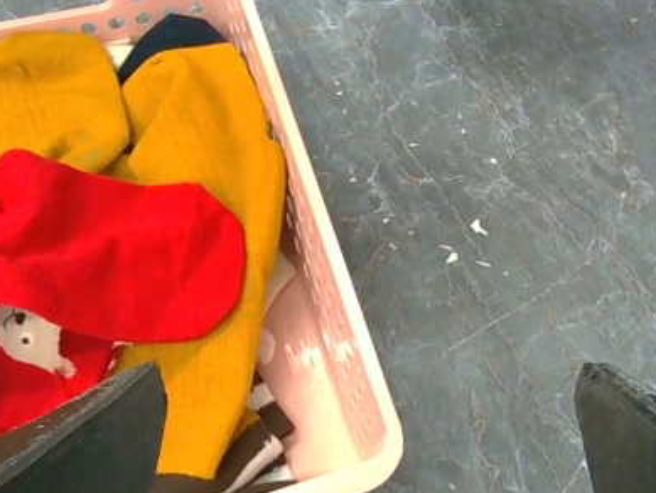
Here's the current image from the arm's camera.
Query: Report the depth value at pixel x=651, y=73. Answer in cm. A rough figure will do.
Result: 46 cm.
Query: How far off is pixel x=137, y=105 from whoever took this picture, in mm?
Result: 382 mm.
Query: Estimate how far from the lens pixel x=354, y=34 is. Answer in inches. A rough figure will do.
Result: 18 in.
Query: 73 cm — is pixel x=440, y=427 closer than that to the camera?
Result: Yep.
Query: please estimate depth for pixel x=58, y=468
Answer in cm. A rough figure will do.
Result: 10 cm.
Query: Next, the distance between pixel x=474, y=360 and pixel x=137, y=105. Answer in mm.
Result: 216 mm.
